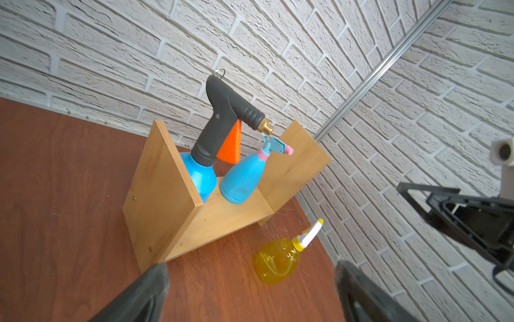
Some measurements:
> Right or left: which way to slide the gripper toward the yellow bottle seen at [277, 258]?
right
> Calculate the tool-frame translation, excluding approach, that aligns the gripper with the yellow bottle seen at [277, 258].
60 millimeters to the right; 301 millimeters down
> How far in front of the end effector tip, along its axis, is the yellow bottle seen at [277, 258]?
237 millimeters
